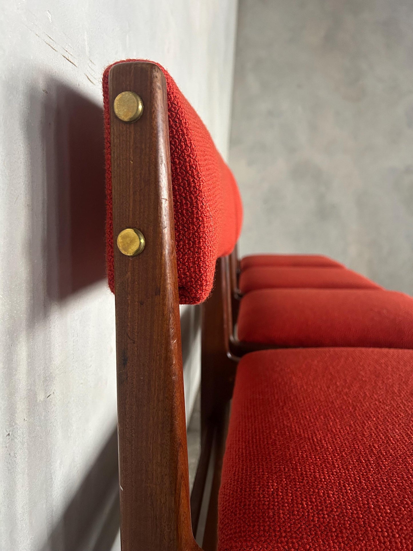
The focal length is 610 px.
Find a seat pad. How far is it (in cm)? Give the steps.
Position in the image: (303, 278)
Endpoints: (240, 277), (381, 287)
Span in pixels = √((381 − 240)² + (287 − 277)²) = 141 px
True span ≈ 40.0 cm
Distance from the camera = focal length × true span ÷ span in pixels = 610 × 40.0 ÷ 141 = 173.0 cm
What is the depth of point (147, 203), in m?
0.634
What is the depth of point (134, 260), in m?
0.643
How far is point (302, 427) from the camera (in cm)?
76.2
